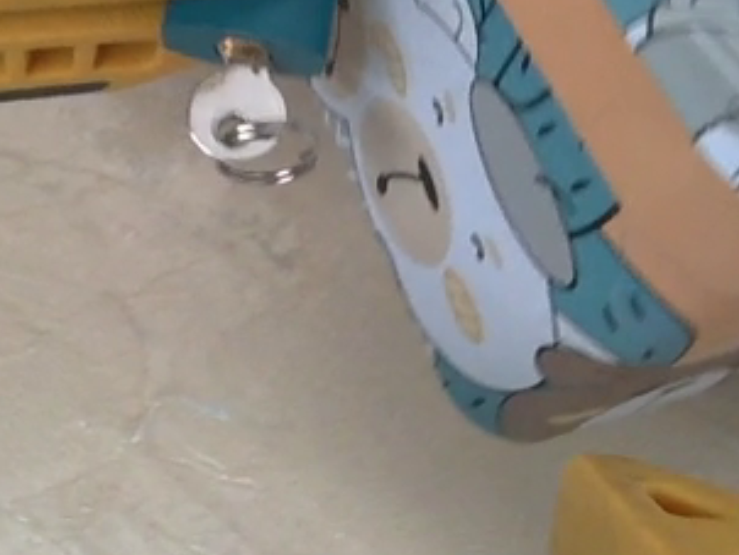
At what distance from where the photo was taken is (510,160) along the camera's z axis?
0.425ft

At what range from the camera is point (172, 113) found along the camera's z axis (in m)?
0.262

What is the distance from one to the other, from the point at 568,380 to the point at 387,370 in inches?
3.80

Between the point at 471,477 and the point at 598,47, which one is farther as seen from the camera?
the point at 471,477

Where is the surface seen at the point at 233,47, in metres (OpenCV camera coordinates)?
(-0.020, -0.034, 0.138)

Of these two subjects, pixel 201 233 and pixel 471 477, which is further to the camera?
pixel 201 233

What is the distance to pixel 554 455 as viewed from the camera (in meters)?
0.220

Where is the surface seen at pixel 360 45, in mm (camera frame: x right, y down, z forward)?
(-1, -40, 162)

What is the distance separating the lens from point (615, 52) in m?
0.110

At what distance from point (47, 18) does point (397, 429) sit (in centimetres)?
12.8

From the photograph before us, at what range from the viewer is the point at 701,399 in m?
0.217

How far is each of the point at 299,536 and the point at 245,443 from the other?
2.4 cm

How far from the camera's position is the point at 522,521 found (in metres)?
0.217

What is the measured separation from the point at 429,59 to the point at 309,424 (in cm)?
11.3

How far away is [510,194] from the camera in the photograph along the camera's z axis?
13.2 cm

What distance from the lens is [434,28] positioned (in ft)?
0.454

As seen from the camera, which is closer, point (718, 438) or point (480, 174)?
point (480, 174)
